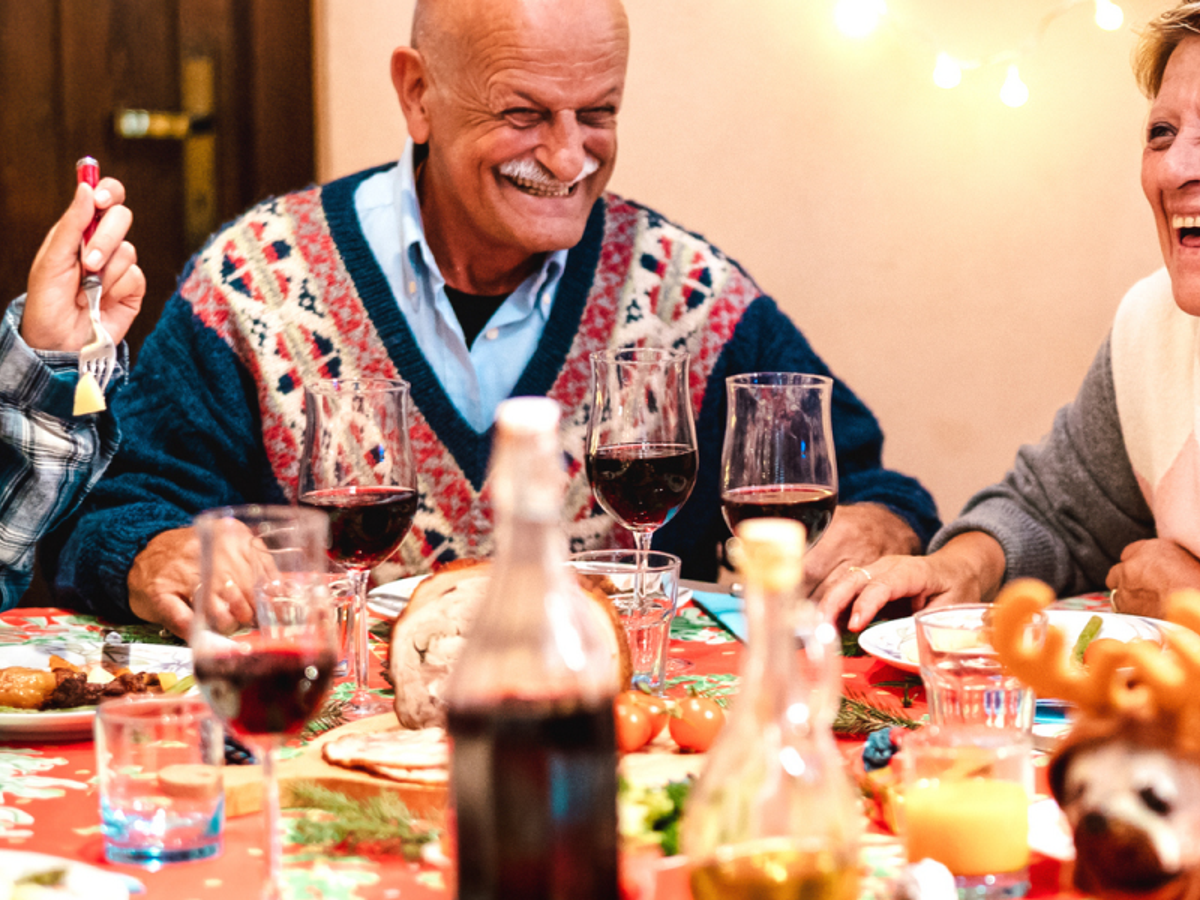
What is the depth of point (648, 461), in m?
1.624
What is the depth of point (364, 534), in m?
1.531
